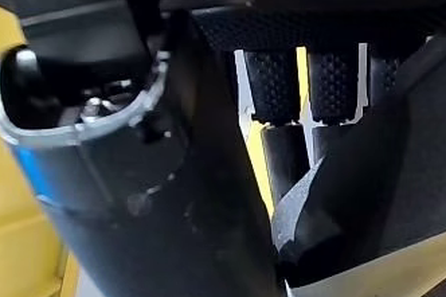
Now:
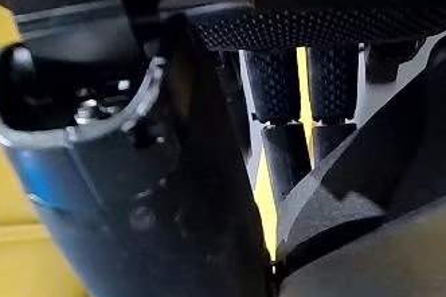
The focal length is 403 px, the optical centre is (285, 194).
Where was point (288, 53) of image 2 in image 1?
on the gripper
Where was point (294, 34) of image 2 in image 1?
on the gripper
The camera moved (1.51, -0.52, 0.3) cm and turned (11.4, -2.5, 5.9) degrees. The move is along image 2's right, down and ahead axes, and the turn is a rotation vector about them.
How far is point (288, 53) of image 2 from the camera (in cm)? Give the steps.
Same point in image 1: it moves with the camera, so can't triangulate
Depth by eye ≈ 12.9 cm
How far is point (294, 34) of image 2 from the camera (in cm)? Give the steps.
Same point in image 1: it moves with the camera, so can't triangulate
Depth by eye ≈ 8.1 cm
